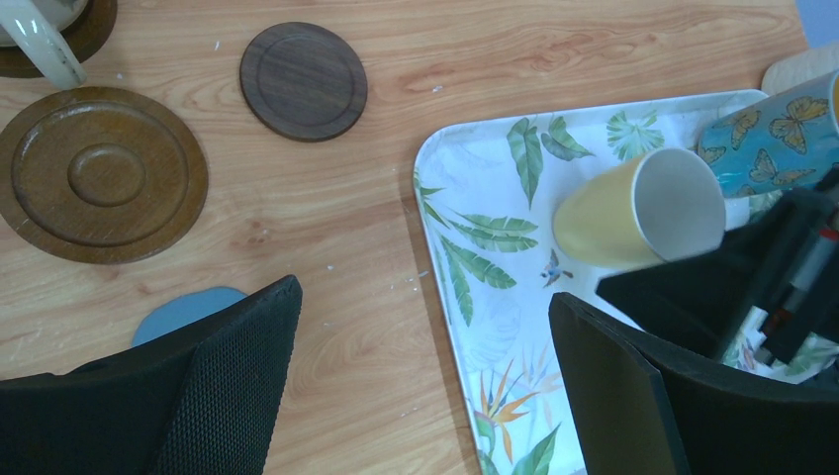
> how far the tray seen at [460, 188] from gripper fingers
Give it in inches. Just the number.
8.0
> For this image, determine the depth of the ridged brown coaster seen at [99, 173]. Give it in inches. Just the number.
10.2
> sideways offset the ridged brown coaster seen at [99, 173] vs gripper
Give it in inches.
left by 8.0
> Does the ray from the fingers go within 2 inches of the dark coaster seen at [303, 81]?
No.
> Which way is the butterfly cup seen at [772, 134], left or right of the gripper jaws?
right
